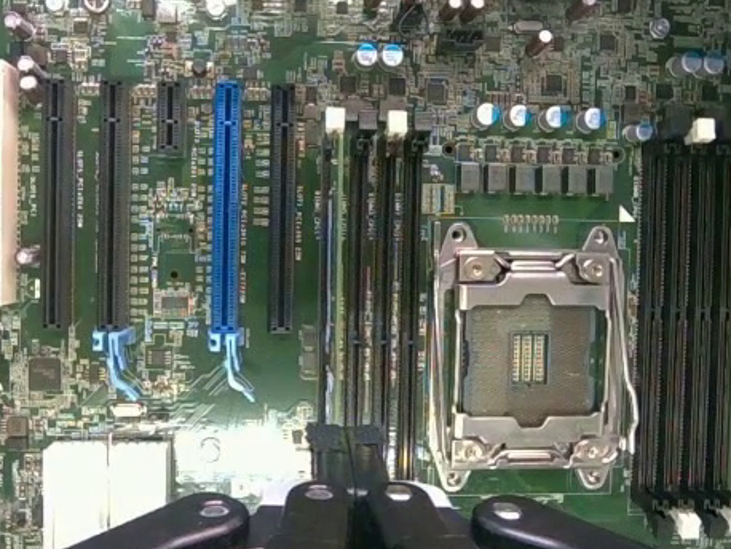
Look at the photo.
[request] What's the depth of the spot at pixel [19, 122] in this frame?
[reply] 22.0 cm or so.
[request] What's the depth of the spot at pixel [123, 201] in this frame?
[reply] 22.5 cm or so.
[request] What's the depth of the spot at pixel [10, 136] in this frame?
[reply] 21.4 cm or so.
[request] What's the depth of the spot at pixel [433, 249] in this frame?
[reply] 24.3 cm or so.
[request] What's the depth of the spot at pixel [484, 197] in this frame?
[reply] 24.5 cm or so.
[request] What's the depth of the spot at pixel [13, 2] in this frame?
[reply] 21.7 cm or so.
